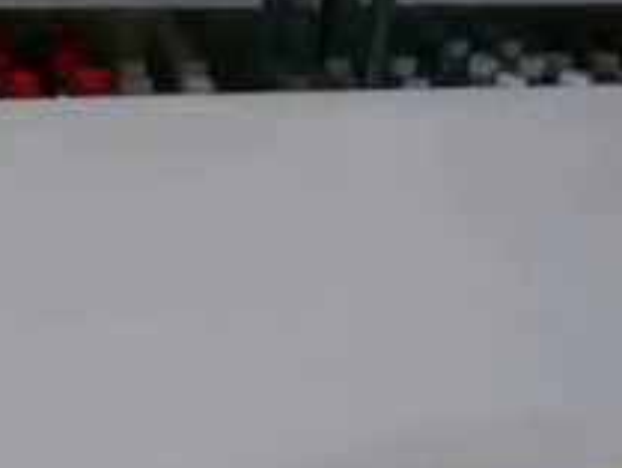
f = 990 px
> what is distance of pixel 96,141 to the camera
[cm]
43.0 cm or so.
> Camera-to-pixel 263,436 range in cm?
Estimated at 27.6 cm.
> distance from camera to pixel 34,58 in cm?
It's roughly 103.3 cm from the lens.
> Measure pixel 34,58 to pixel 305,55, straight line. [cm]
About 28.8 cm.
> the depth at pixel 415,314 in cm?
Depth: 34.8 cm.
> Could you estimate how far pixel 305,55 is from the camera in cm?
98.7 cm or so.
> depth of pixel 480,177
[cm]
The depth is 45.5 cm.
